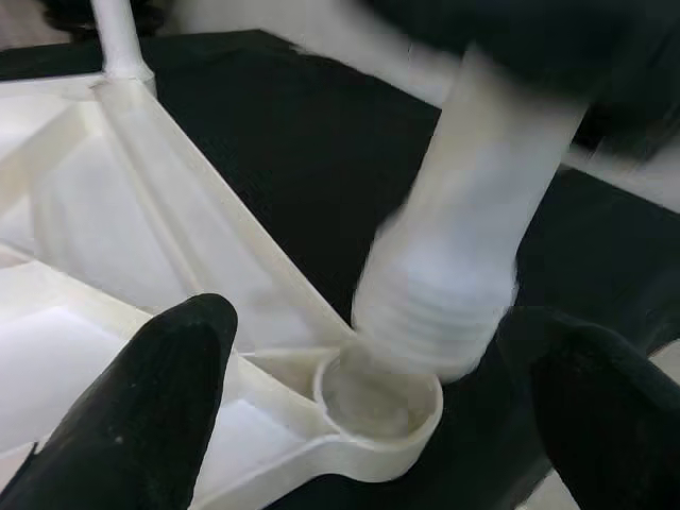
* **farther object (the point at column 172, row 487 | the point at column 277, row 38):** point at column 277, row 38
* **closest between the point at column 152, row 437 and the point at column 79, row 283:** point at column 152, row 437
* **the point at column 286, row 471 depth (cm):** 16.1
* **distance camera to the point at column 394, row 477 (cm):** 17.8
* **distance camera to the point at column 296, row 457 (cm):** 16.0
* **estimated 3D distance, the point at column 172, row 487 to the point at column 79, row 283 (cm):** 19.1
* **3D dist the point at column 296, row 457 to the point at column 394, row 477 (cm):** 4.5
